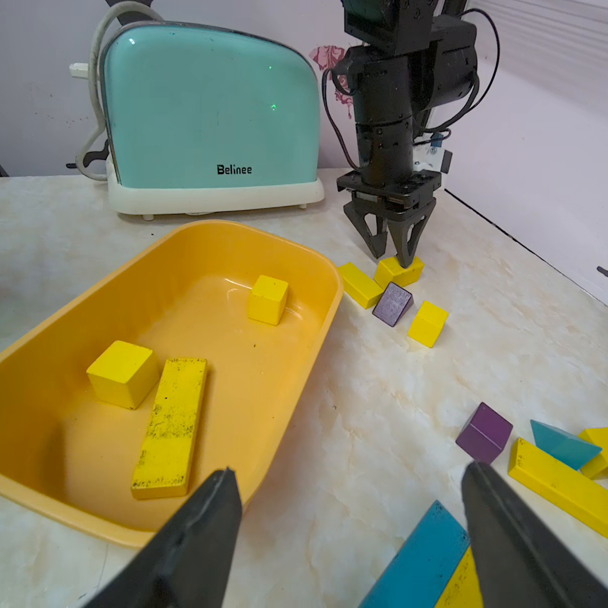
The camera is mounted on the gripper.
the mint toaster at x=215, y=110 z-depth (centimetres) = 38.7
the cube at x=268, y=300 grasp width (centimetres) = 3.4
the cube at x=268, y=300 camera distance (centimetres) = 31.8
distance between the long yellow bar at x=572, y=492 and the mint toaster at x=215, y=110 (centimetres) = 48.6
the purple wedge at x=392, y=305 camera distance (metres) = 0.379
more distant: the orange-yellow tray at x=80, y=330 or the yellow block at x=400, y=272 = yellow block
